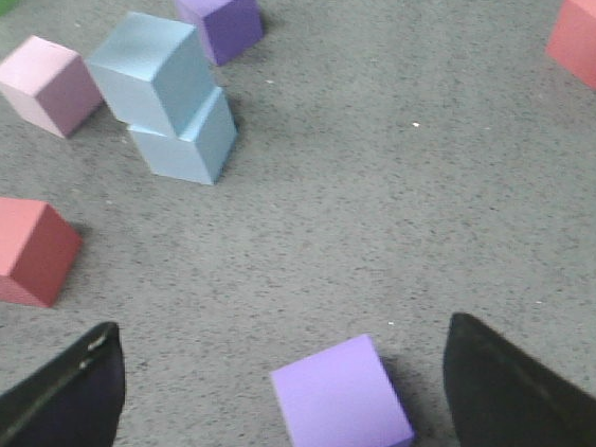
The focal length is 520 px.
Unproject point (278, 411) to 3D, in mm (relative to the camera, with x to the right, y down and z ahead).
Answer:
(-13, 125, 350)

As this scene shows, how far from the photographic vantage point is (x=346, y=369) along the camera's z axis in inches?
11.75

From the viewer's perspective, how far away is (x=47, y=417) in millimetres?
82

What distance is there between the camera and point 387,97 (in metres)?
0.48

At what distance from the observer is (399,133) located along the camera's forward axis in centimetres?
45.8

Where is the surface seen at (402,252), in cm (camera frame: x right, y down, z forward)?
(8.0, 2.2, 39.9)

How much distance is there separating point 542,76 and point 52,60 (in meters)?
0.44

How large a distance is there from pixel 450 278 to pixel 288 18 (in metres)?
0.33

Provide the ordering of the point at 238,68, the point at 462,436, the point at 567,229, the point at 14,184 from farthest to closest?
the point at 238,68
the point at 14,184
the point at 567,229
the point at 462,436

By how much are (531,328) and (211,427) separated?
0.738 ft

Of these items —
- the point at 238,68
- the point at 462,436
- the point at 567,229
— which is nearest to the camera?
the point at 462,436

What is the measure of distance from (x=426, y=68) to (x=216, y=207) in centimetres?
23.8

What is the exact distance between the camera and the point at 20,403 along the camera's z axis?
81 mm

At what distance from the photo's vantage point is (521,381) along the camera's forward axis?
88 millimetres

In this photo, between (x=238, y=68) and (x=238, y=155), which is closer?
(x=238, y=155)

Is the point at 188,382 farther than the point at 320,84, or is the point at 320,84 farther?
the point at 320,84

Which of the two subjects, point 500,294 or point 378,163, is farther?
point 378,163

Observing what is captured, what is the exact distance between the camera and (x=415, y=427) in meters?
0.34

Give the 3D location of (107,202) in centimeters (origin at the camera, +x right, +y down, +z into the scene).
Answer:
(-16.7, -1.8, 45.4)

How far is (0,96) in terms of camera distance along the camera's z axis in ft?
1.78

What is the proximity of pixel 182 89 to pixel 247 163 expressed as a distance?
0.10 metres

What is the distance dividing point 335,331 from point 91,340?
11.17 inches

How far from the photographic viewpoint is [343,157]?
0.45 metres
